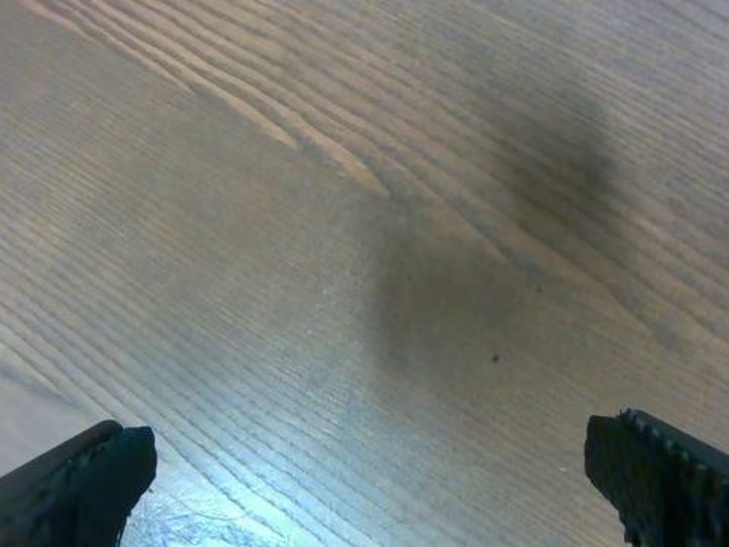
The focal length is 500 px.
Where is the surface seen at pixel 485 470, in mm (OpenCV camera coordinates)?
(60, 98, 244)

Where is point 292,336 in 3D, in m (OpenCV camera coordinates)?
(-0.038, 0.033, 0.261)

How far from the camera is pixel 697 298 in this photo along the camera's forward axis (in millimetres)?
263

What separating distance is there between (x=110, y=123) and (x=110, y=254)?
80 millimetres

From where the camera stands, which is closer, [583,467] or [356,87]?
[583,467]

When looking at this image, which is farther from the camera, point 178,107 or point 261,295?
point 178,107

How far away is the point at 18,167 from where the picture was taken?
0.932ft

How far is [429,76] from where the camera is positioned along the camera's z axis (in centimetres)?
29.5

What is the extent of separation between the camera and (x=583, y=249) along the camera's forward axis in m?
0.270

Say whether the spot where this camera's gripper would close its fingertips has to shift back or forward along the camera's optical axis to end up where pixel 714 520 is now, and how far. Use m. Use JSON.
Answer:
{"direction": "back", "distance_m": 0.030}

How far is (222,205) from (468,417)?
0.175 m

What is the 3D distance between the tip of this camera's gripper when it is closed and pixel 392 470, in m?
0.163

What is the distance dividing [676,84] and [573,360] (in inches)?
7.15

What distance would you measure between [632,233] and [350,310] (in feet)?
0.533

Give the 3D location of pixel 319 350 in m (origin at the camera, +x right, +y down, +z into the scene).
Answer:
(-0.023, 0.040, 0.259)

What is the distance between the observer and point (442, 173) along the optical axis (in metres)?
0.281

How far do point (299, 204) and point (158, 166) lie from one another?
0.280 ft

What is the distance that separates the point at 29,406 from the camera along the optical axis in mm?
254

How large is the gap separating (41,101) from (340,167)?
185mm

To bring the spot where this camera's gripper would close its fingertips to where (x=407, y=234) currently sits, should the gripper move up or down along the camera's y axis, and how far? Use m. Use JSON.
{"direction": "up", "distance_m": 0.055}

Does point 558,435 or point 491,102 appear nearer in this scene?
point 558,435

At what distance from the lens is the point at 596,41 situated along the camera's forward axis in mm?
300

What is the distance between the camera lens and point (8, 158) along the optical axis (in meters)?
0.285

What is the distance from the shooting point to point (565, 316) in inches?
10.30

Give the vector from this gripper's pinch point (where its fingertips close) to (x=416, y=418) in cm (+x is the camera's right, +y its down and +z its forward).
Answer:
(2.7, 4.0, 15.5)
